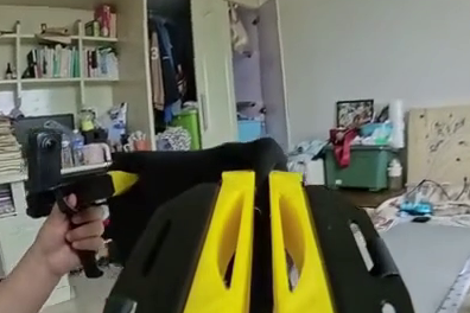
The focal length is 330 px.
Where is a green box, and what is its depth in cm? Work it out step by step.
Location: (368, 166)
Edges: (325, 168), (387, 168)
Apparent size = 387 - 325 = 62 px
Physical size: about 45.3 cm
Depth = focal length * physical size / apparent size = 330 * 45.3 / 62 = 241.1 cm
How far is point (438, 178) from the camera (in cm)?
205.9
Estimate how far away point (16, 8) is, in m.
1.997
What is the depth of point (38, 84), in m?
2.158
